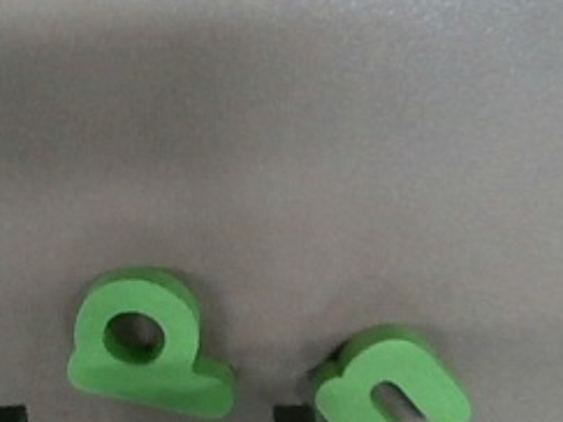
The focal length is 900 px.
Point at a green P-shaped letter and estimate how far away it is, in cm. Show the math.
Pixel: (165, 374)
Edges: (145, 403), (174, 276)
Span in pixels = √((174 − 145)² + (403 − 276)²) = 130 px
Real span ≈ 2.4 cm
Depth = focal length × real span / span in pixels = 900 × 2.4 / 130 = 16.6 cm
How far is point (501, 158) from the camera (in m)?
0.168
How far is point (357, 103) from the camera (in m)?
0.167
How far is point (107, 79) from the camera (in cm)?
16.8
